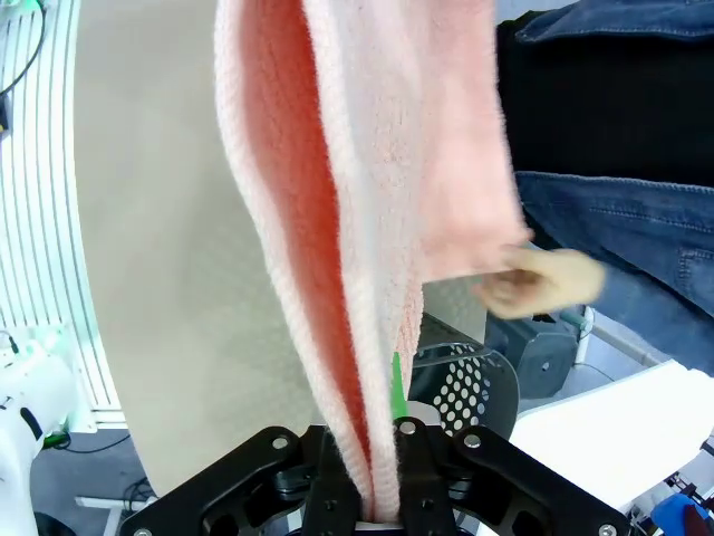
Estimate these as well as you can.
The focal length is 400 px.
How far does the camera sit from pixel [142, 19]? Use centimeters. Its depth is about 39.7 cm.
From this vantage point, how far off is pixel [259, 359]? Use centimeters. Its depth is about 56.4 cm.
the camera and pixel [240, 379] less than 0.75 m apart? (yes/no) Yes.
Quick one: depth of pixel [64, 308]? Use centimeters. 60.0 cm, roughly.
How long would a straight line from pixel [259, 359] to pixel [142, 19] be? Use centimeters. About 50.6 cm, straight-line.
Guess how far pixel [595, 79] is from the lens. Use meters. It's about 0.351 m away.
